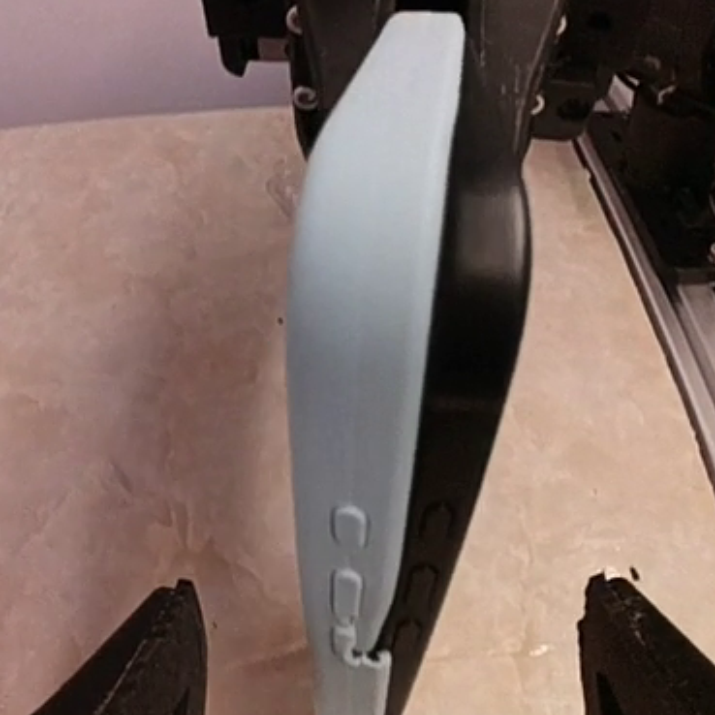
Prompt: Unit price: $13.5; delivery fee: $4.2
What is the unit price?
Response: The unit price is $13.5.

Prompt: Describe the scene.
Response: A tall, smooth object with a pale grey side and a black side stands upright in the middle of the view, over a mottled pinkish-beige surface. Dark mechanical parts are at the top, and dark gripper tips show at the lower corners. A pale wall is visible at the upper left.

Prompt: How far apart sideways are the gripper tips and the point at (x=481, y=318), and in what direction? Give it in meters.
Response: right 0.006 m

Prompt: need to line up on the point at (x=376, y=359), how much each way
Give it in meters.
Response: left 0.002 m, up 0.060 m

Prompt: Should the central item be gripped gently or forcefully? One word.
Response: Gently

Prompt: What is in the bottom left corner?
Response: A dark gripper fingertip

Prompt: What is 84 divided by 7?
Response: It is 12

